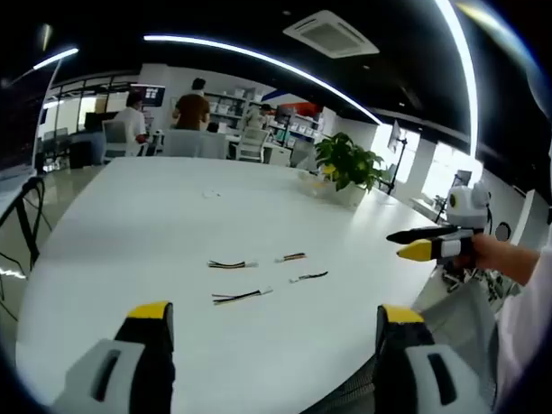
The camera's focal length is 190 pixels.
**Question:** Point to the white desk, then give the depth in m. Return JSON.
**Answer:** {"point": [171, 210], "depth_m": 0.45}

**Question:** Estimate, in the real 3D scene, the distance from the spot at (227, 117) to the spot at (311, 177). Measure in m. No need to be exact. Return JSON.
**Answer:** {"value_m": 6.06}

